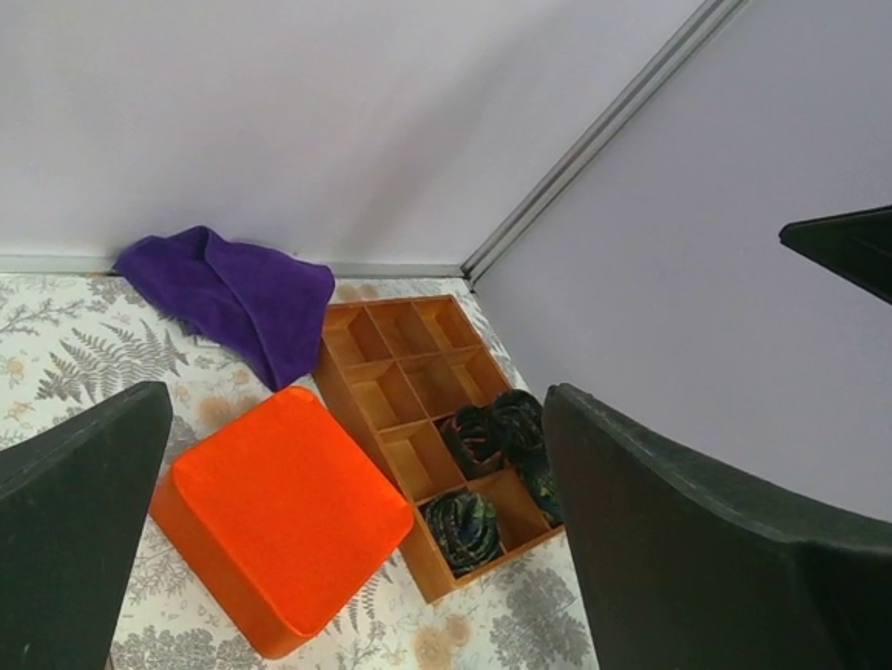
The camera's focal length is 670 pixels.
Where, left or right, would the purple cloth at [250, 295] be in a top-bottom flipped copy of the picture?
left
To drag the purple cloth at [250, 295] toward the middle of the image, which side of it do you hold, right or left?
right
